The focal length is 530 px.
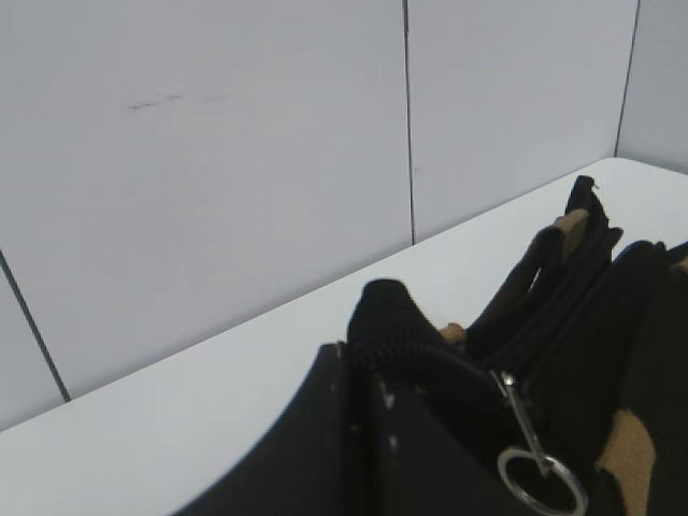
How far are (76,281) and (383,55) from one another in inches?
13.45

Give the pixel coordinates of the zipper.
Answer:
(521, 415)

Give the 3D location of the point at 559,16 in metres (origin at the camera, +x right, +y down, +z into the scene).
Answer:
(0.247, -0.263, 0.619)

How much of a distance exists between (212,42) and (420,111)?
234 millimetres

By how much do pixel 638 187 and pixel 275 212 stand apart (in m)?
0.480

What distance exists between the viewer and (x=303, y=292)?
0.575m

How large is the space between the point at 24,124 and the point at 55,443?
247 mm

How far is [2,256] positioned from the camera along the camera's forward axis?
400 mm

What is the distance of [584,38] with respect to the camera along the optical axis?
657mm

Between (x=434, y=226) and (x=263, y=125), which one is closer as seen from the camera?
(x=263, y=125)

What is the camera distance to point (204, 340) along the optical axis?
529mm

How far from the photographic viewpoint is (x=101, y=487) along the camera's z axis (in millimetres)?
383

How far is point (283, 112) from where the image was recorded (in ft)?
1.564

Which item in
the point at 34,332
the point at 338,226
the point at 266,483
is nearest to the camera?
the point at 266,483

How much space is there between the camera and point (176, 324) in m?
0.506

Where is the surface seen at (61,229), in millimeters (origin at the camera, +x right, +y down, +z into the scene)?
(-223, -10, 416)

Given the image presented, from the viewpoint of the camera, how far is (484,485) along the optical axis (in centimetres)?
6.8

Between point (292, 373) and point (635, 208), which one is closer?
point (292, 373)
